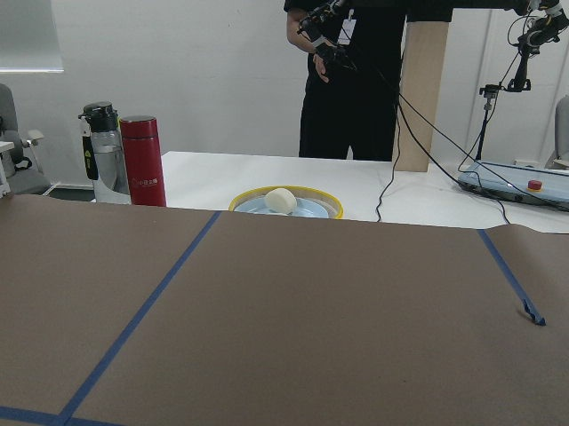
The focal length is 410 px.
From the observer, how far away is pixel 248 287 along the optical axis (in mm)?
472

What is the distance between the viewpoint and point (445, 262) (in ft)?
1.730

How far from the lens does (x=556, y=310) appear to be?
43.6 cm

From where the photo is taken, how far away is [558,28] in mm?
1060

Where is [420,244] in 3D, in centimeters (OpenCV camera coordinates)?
(18.8, 4.1, 56.9)

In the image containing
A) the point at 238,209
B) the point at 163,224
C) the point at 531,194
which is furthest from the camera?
the point at 531,194

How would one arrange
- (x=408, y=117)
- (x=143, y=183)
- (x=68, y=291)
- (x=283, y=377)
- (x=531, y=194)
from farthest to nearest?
(x=408, y=117), (x=531, y=194), (x=143, y=183), (x=68, y=291), (x=283, y=377)

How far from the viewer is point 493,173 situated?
108.5 centimetres

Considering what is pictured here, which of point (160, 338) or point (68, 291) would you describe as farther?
point (68, 291)

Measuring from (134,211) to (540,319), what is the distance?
0.568m

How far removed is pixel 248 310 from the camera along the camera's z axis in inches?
17.18

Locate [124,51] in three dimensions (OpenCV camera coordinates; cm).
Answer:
(-94.5, -97.1, 244.0)

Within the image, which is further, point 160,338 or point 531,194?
point 531,194

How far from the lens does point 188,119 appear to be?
2.574 meters

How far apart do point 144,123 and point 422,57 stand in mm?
749

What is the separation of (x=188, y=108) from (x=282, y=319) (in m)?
2.328

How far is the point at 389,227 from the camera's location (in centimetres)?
61.8

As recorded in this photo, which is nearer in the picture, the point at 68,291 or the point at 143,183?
the point at 68,291

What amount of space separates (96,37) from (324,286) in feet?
8.321

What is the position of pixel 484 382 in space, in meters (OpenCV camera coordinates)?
(0.168, 0.141, 0.347)

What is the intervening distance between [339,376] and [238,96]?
2.310 m

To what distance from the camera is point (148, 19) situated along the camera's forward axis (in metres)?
2.352

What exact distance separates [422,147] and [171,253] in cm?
81.8
